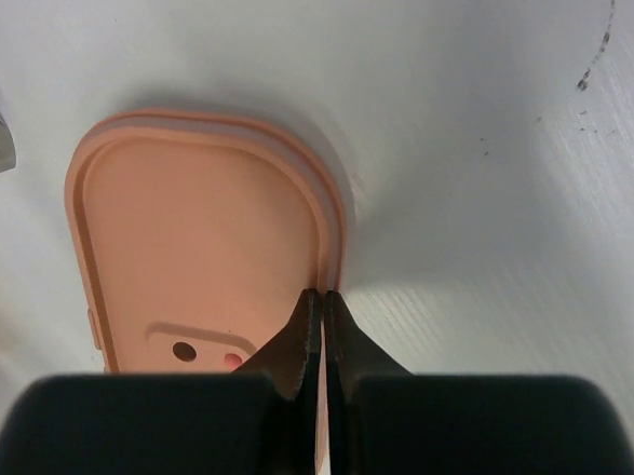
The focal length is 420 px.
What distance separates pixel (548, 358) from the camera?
5.5 in

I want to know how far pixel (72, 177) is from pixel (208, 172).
2.0 in

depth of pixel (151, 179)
5.6 in

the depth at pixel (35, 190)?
7.3 in

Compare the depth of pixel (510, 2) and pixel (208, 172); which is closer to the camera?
Pixel (510, 2)

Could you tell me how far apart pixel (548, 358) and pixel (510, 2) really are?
4.3 in

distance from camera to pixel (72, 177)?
5.8 in

